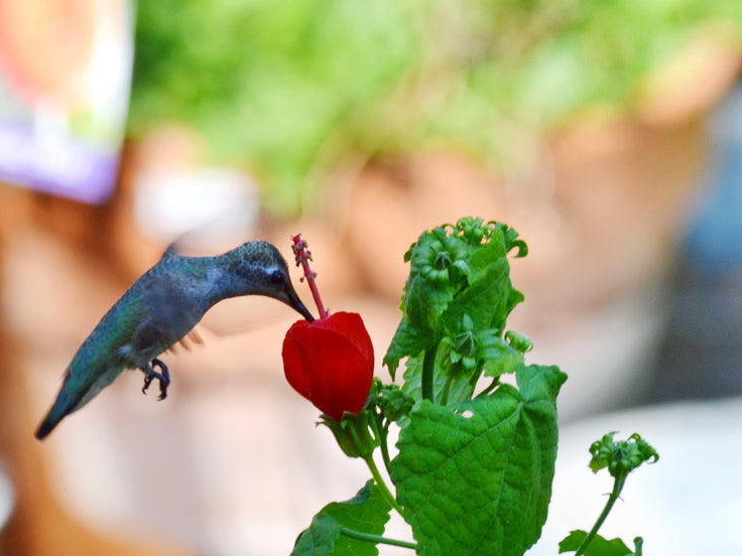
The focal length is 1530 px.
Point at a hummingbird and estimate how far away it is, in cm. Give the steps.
Location: (166, 318)
Edges: (36, 434), (275, 249)
Size in the image = √((275 − 36)² + (434 − 249)²) = 302 px
Physical size ≈ 8.1 cm
Depth = focal length × physical size / size in the image = 1530 × 8.1 / 302 = 41.0 cm
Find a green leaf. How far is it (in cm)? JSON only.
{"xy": [478, 485], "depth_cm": 32.7}
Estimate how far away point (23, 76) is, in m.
1.09
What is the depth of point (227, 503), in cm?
109.8
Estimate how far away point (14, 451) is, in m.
1.17
